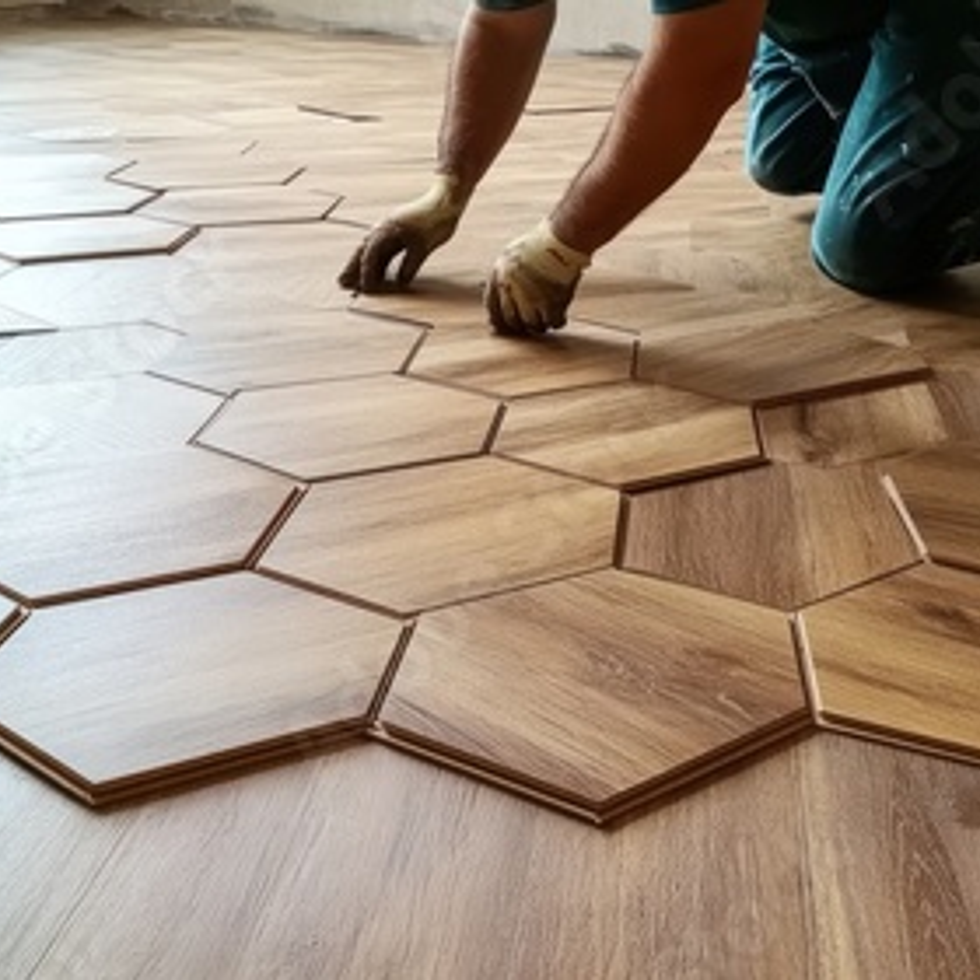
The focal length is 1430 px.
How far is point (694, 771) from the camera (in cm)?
95.5
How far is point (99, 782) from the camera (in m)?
0.925
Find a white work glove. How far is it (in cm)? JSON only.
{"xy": [407, 239], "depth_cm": 179.8}
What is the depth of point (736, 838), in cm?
91.1
